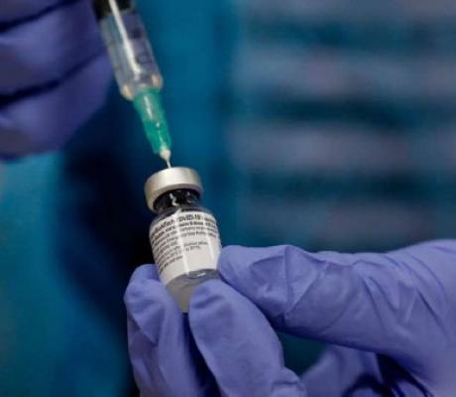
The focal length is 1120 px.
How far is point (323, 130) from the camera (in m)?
0.341
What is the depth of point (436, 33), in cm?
35.2
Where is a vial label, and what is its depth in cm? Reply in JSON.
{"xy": [185, 244], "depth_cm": 25.9}
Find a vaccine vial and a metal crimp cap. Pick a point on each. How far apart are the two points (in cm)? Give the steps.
Vaccine vial: pixel (181, 232), depth ≈ 26.1 cm
Metal crimp cap: pixel (171, 183), depth ≈ 27.2 cm
Offset across the image ≈ 1.2 cm
Depth offset = 27.2 − 26.1 = 1.1 cm
Distance = √(offset across the image² + depth offset²) = √(1.2² + 1.1²) = 1.6 cm
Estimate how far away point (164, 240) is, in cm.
26.3
